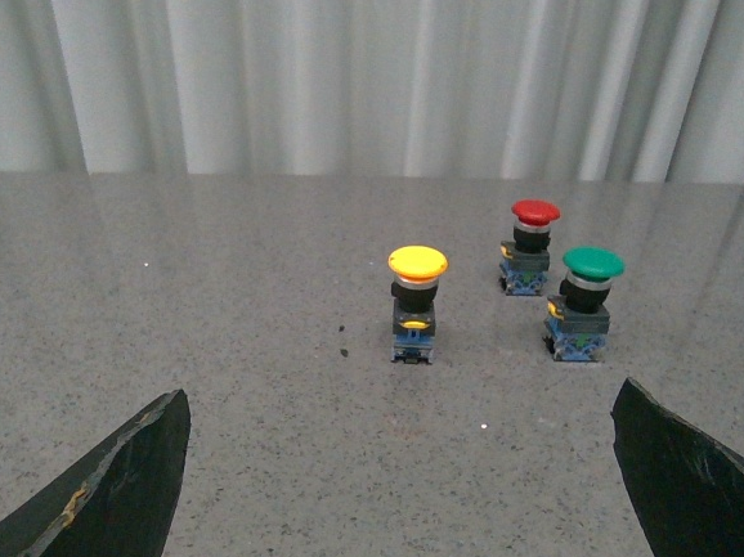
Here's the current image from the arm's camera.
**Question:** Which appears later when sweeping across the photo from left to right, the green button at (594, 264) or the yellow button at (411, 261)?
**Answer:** the green button

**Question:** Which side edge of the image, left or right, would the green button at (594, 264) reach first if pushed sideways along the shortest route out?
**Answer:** right

